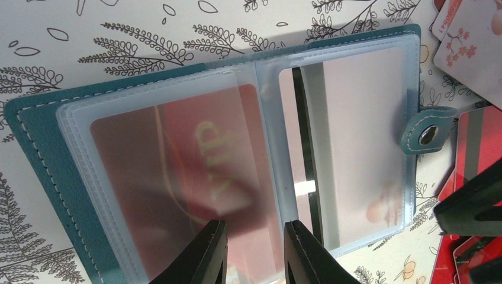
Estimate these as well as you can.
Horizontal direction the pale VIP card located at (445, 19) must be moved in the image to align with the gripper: left.
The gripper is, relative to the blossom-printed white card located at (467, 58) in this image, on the left.
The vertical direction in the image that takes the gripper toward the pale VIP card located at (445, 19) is up.
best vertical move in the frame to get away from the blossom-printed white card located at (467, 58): down
